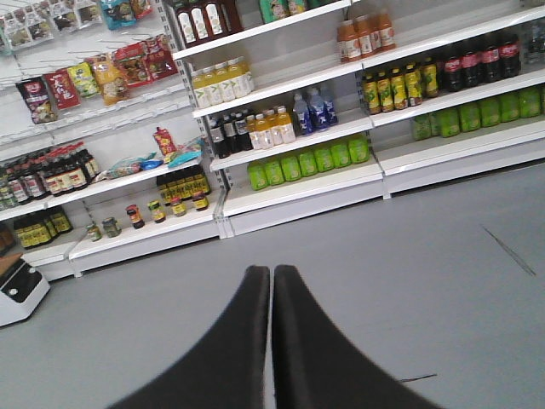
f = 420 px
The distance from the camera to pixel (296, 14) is 1.95m.
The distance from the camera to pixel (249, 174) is 2.42m.
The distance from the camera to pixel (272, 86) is 2.19m.
